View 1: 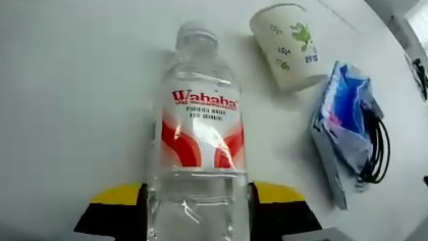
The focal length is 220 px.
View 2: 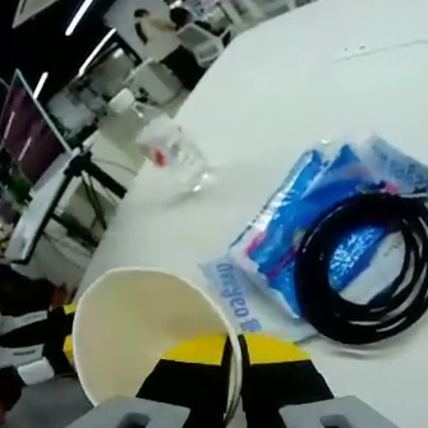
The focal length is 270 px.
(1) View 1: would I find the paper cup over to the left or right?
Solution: Right
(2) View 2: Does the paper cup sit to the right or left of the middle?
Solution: Left
